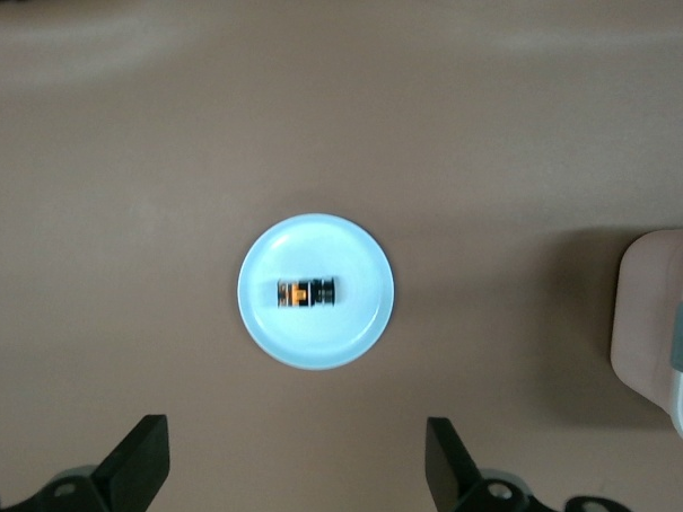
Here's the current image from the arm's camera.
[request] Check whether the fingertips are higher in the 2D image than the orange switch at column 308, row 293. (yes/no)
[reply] No
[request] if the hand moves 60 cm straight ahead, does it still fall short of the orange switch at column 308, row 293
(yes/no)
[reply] No
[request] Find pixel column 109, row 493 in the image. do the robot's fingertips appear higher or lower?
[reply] Higher
